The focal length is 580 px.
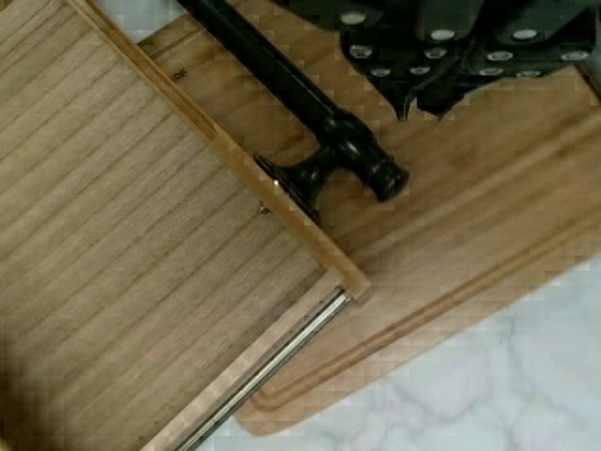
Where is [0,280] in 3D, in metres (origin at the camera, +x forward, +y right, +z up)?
(0.425, -0.218, -0.040)

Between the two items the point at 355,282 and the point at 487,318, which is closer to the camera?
the point at 355,282

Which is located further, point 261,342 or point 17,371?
point 17,371

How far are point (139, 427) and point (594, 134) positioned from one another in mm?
360

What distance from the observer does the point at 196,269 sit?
404 mm

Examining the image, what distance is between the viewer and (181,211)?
0.414 m

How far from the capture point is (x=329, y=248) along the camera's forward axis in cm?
30.3

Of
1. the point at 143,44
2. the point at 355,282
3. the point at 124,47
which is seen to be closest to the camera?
the point at 355,282

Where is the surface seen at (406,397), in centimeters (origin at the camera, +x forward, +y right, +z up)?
(39.2, 7.1, -11.6)

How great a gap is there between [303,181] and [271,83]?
73 millimetres

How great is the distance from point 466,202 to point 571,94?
0.101 m

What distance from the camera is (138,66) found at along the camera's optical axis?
348 millimetres

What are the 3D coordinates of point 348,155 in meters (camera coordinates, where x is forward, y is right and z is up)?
(0.341, 0.028, 0.042)

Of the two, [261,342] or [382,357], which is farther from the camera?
[382,357]

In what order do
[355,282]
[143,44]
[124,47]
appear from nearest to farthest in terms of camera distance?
[355,282] < [124,47] < [143,44]

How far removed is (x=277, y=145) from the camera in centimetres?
41.5

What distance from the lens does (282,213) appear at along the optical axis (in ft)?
1.018

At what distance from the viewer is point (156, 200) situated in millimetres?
418

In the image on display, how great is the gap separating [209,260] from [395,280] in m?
0.129

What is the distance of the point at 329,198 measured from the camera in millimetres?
403

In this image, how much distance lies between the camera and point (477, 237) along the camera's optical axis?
38.5cm

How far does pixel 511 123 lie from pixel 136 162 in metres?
0.267

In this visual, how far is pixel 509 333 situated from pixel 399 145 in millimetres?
147
